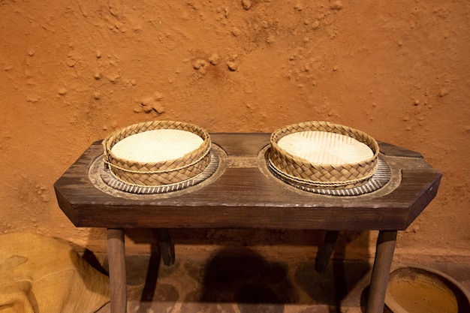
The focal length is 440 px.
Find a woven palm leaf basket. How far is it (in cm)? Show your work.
Pixel: (323, 155)
Endpoints: (269, 150), (378, 161)
Span in the image = sqrt((378 - 269)^2 + (161 - 150)^2) = 110 px
Physical span: about 23.9 cm
Distance from the camera = focal length * physical span / span in the image = 440 * 23.9 / 110 = 95.6 cm
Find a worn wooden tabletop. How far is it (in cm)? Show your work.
Pixel: (249, 196)
Endpoints: (57, 196), (435, 193)
Span in the image = sqrt((435 - 57)^2 + (196 - 193)^2) = 378 px
Physical span: about 76.9 cm
Distance from the camera = focal length * physical span / span in the image = 440 * 76.9 / 378 = 89.5 cm
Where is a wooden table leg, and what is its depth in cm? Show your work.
Pixel: (326, 251)
Endpoints: (318, 272), (333, 230)
Span in the image = sqrt((333 - 318)^2 + (272 - 230)^2) = 45 px
Physical span: about 13.8 cm
Distance from the camera = focal length * physical span / span in the image = 440 * 13.8 / 45 = 134.9 cm
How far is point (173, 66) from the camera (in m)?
1.186
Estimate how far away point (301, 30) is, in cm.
114.6
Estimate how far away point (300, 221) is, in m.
0.899
